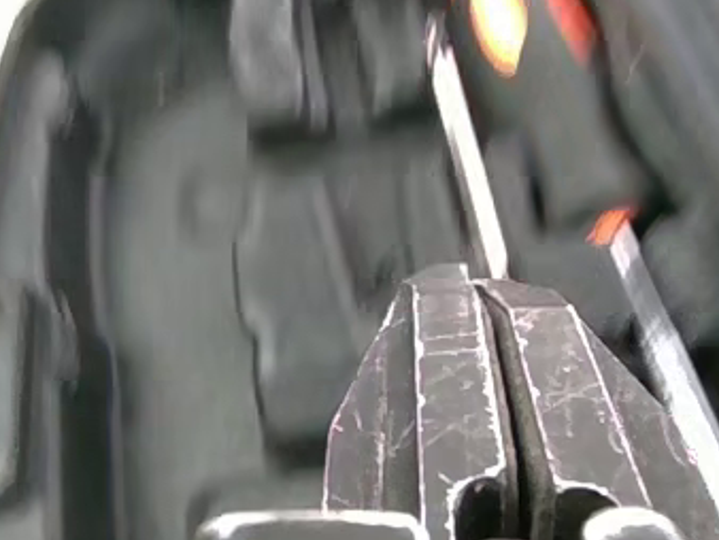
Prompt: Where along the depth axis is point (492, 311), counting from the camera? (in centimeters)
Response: 8.4 centimeters

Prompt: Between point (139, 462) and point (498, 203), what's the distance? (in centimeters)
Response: 8.2 centimeters

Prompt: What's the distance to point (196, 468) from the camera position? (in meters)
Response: 0.154 meters

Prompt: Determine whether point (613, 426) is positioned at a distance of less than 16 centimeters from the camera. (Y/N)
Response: Y

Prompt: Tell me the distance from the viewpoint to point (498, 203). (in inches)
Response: 6.3 inches

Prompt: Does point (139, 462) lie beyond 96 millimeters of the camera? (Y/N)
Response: Y

